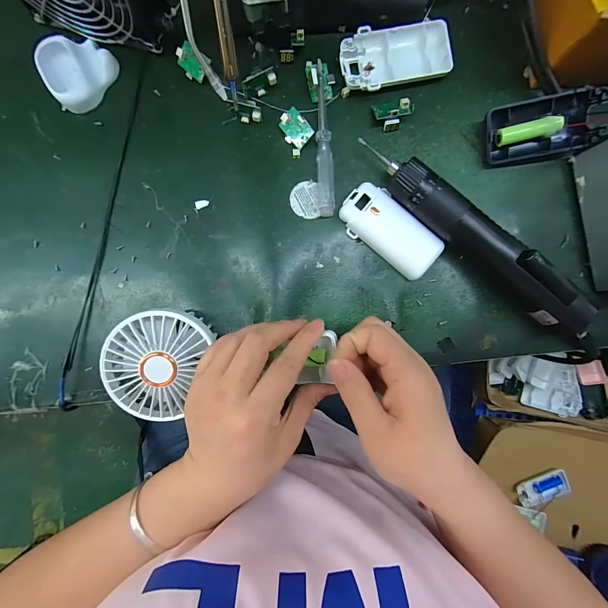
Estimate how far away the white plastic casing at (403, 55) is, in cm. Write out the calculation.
Opposite edges: (339, 63), (450, 44)
Actual size across the line of sight ≈ 10.0 cm
Size in pixels = √((450 − 339)² + (63 − 44)²) = 113 px
Focal length ≈ 310 px
Depth = focal length × actual size ÷ size in pixels = 310 × 10.0 ÷ 113 = 27.4 cm
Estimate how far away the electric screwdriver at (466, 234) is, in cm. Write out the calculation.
Opposite edges: (358, 137), (587, 332)
Actual size across the line of sight ≈ 25.1 cm
Size in pixels = √((587 − 358)² + (332 − 137)²) = 301 px
Depth = focal length × actual size ÷ size in pixels = 310 × 25.1 ÷ 301 = 25.9 cm
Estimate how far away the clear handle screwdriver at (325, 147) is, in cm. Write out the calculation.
Opposite edges: (320, 59), (327, 217)
Actual size across the line of sight ≈ 14.1 cm
Size in pixels = √((327 − 320)² + (217 − 59)²) = 158 px
Depth = focal length × actual size ÷ size in pixels = 310 × 14.1 ÷ 158 = 27.7 cm
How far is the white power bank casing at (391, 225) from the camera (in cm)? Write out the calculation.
Opposite edges: (348, 195), (429, 267)
Actual size across the line of sight ≈ 9.7 cm
Size in pixels = √((429 − 348)² + (267 − 195)²) = 108 px
Depth = focal length × actual size ÷ size in pixels = 310 × 9.7 ÷ 108 = 27.8 cm
